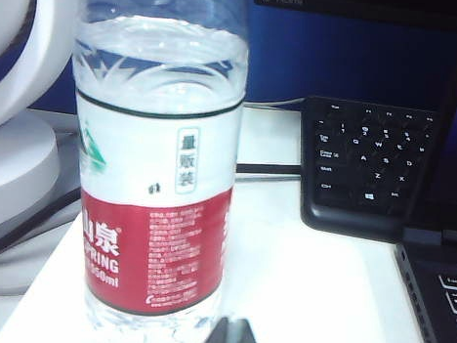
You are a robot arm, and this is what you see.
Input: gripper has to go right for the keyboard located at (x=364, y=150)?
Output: Yes.
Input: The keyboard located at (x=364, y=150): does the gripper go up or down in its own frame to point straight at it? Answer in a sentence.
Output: In the gripper frame, pointing straight at the keyboard located at (x=364, y=150) requires the gripper to move down.
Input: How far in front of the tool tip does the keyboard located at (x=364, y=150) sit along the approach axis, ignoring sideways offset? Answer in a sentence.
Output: Only counting the approach direction, the keyboard located at (x=364, y=150) is forward of the fingertip plane by 25.2 cm.
